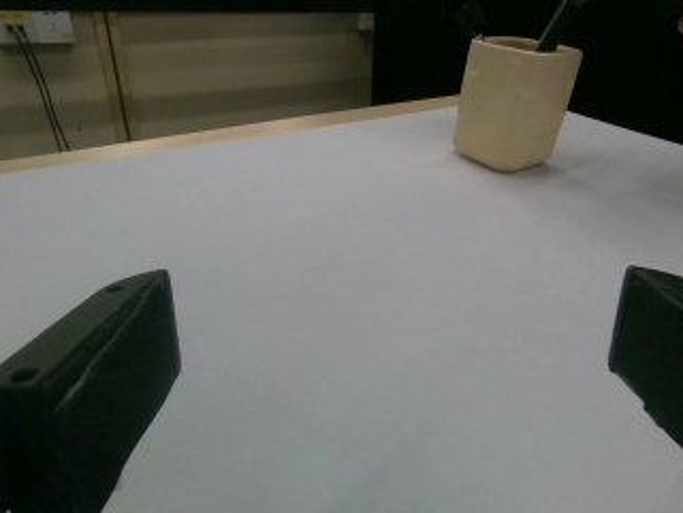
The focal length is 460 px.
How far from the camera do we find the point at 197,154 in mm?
434

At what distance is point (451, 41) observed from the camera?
3.904ft

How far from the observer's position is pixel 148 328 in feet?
0.262

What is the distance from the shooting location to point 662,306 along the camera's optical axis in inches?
3.09

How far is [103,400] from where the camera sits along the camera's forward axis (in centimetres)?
6.7

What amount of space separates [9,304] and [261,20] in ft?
4.928

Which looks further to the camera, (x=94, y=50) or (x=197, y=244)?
(x=94, y=50)

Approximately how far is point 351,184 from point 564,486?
27.9 cm

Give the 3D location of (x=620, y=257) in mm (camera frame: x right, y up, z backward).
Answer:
(198, -1, -325)

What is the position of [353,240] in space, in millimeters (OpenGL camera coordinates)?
(8, 11, -322)

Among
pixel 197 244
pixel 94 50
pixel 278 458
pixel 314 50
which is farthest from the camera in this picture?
pixel 314 50

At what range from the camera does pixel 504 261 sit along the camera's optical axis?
0.312 m

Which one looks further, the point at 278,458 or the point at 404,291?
the point at 404,291

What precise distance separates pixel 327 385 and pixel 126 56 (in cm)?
144.5

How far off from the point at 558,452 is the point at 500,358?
5.4 cm

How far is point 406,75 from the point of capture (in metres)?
1.362

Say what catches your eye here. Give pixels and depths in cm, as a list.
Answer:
- dark handle (558,24): 39.3 cm
- cup (517,101): 40.1 cm

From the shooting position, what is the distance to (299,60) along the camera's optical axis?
165.8 centimetres
